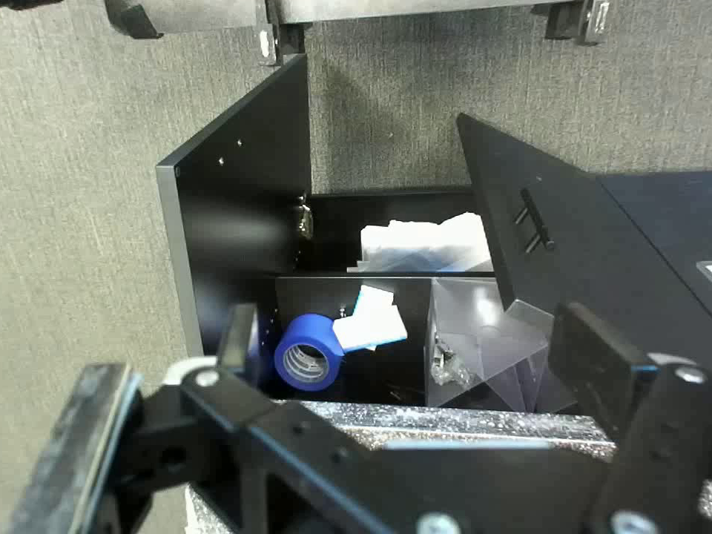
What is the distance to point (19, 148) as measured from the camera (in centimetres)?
141.4

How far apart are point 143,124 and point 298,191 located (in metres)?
0.504

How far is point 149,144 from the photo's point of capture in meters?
1.370

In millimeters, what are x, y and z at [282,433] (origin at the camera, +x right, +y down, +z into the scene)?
(-13, 28, 92)

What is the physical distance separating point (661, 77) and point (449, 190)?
0.486 metres

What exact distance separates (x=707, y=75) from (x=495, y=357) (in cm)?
83.4

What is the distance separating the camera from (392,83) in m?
1.259

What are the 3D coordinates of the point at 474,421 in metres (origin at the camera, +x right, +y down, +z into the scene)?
(0.121, 0.160, 0.574)

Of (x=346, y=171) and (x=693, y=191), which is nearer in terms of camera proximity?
(x=693, y=191)

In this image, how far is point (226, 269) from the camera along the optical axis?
680mm

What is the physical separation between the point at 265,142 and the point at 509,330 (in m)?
0.466

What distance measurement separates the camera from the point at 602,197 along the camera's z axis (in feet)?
3.505

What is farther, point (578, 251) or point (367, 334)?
point (367, 334)

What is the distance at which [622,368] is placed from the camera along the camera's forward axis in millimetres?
137

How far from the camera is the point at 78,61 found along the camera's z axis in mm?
1288

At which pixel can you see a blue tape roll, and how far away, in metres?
(311, 354), 0.971 metres

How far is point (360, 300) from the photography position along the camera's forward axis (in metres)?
0.942

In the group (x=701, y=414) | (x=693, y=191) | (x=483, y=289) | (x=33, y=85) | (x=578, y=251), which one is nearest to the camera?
(x=701, y=414)
